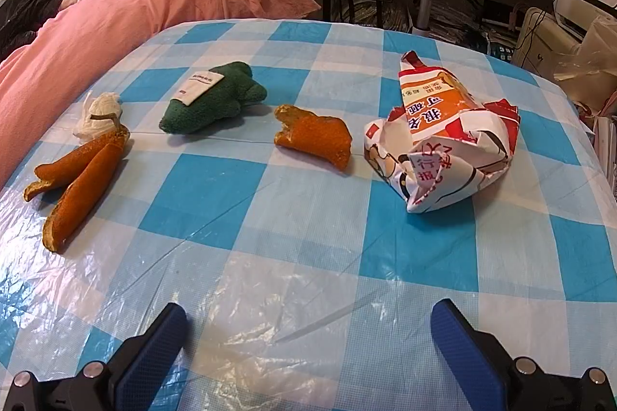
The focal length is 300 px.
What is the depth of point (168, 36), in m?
0.277
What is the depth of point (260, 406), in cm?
9.3
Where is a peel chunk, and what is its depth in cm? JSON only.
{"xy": [315, 135], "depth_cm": 14.6}
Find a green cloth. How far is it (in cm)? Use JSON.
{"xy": [212, 98], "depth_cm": 16.2}
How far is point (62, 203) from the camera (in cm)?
12.9
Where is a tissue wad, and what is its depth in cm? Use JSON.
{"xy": [99, 115], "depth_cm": 17.7}
